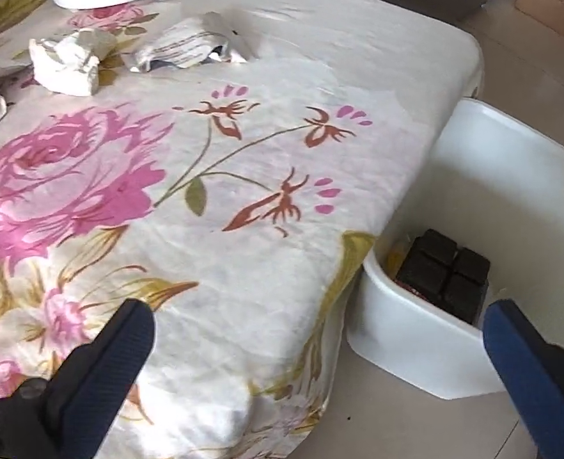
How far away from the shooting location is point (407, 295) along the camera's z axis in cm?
23.9

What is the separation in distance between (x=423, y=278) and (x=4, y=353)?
42.0cm

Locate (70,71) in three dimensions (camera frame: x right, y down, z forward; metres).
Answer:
(-0.160, -0.112, 0.244)

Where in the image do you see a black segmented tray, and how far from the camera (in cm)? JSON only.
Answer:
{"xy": [444, 271], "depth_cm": 45.2}

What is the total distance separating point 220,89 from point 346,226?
142 mm

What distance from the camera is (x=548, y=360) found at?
7.1cm

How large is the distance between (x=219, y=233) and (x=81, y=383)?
137 millimetres

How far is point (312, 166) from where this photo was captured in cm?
23.0

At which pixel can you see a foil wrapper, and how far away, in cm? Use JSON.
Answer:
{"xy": [191, 47], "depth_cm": 27.0}

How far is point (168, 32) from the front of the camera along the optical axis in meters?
0.280

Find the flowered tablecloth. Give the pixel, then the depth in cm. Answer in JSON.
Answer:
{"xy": [181, 200], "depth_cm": 21.9}

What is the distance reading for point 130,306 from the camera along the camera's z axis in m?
0.102

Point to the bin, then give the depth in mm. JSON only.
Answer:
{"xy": [501, 149], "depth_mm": 348}

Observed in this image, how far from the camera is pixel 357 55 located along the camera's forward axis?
291mm

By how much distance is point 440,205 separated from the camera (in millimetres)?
457

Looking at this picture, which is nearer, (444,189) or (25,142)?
(25,142)

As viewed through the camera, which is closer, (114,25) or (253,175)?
(253,175)

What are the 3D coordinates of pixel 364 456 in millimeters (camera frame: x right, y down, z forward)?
(91, 276, 409)

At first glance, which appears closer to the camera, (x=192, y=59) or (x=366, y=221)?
(x=366, y=221)

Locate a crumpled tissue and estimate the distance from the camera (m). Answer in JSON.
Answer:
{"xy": [70, 59], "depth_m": 0.224}

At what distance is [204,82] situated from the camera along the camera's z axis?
0.902 feet

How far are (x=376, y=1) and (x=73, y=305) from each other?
0.376 m
